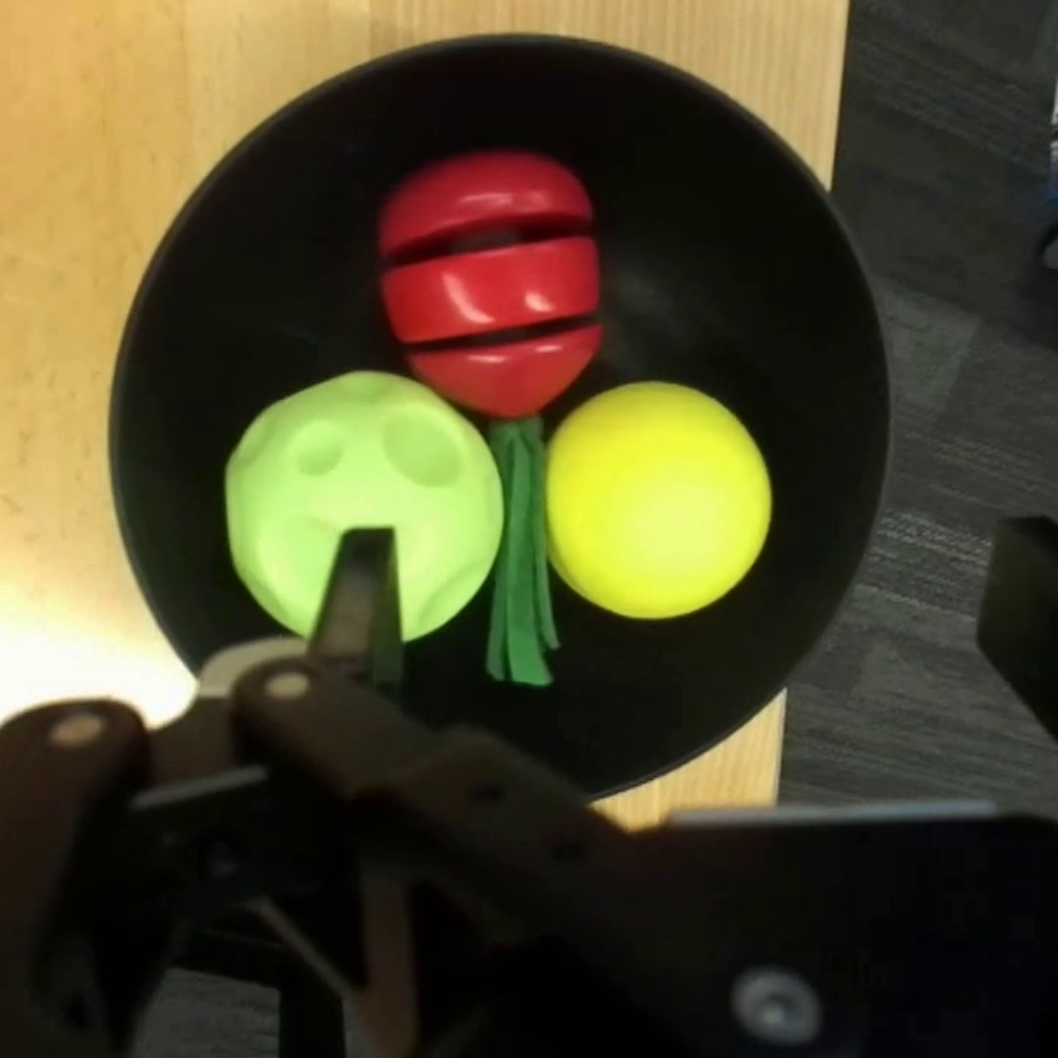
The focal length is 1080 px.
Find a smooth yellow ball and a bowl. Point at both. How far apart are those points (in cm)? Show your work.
Smooth yellow ball: at (654, 460), depth ~ 26.6 cm
Bowl: at (739, 318), depth ~ 29.6 cm
Difference in the image plane ~ 4.9 cm
Depth difference = 29.6 - 26.6 = 3.0 cm
Distance = sqrt(difference in the image plane**2 + depth difference**2) = sqrt(4.9**2 + 3.0**2) = 5.7 cm
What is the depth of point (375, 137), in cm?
24.3
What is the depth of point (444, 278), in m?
0.252
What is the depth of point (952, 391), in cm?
115.9
